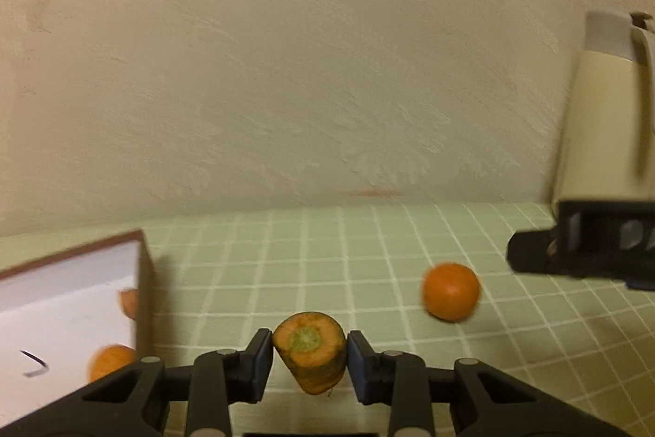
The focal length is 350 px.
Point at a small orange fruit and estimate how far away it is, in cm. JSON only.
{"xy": [450, 292], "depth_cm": 22.0}
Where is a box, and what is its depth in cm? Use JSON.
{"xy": [56, 308], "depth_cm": 26.3}
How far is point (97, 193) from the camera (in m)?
0.407
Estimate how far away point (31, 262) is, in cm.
25.9
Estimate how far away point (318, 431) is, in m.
0.174
